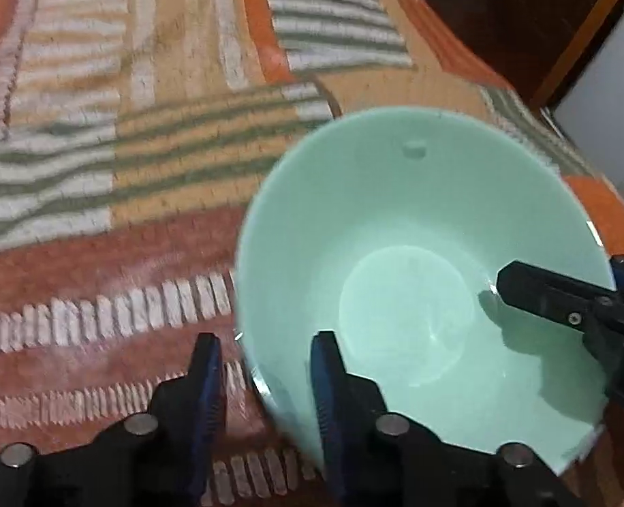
**Question:** What's the distance from my viewpoint to the mint green bowl @ [411, 236]?
**Answer:** 0.180 meters.

**Question:** Compute the depth of the patchwork bed @ [104, 73] in camera coordinates.
**Answer:** 0.233 meters.

**Question:** what is distance of the spot at [499, 120] to the camera
**Answer:** 0.259 meters.

**Question:** From this vantage point, how far off is the spot at [400, 357]?
**Answer:** 0.161 meters.

**Question:** Is the distance from the camera to the spot at [80, 313] greater than the distance to the spot at [335, 71]? True or false?
**Answer:** False.

**Question:** How far does the camera sit from the spot at [474, 97]?
**Answer:** 0.268 meters.

